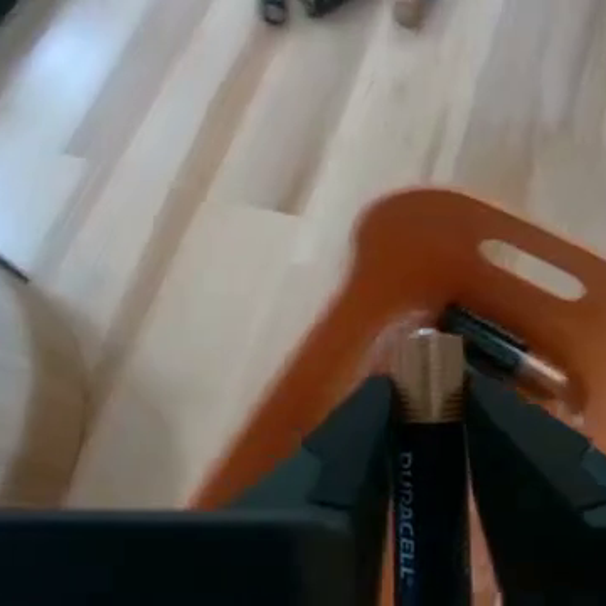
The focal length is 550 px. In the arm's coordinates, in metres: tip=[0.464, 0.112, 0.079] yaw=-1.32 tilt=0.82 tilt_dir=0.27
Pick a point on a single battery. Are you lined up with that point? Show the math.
Single battery: at (423, 463)
Going straight down, the gripper lands at: (436, 402)
Offset right in the image ≈ -0.004 m
Offset up in the image ≈ -0.015 m
Image right, in the arm's axes = (cos(yaw), sin(yaw)) = (cos(-1.32), sin(-1.32)) = (0.248, -0.969)
Image up, in the arm's axes = (-sin(yaw), cos(yaw)) = (0.969, 0.248)
Move = offset right * image right + offset up * image up = -0.004 * (0.248, -0.969) + (-0.015) * (0.969, 0.248) = (-0.016, 0.000) m
Goal = tip + move = (0.464, 0.112) + (-0.016, 0.000) = (0.448, 0.112) m
Distance to move = sqrt((-0.016)^2 + 0.000^2) = 0.016 m
Lined up (within 0.02 m)? 0.016 < 0.02, so yes
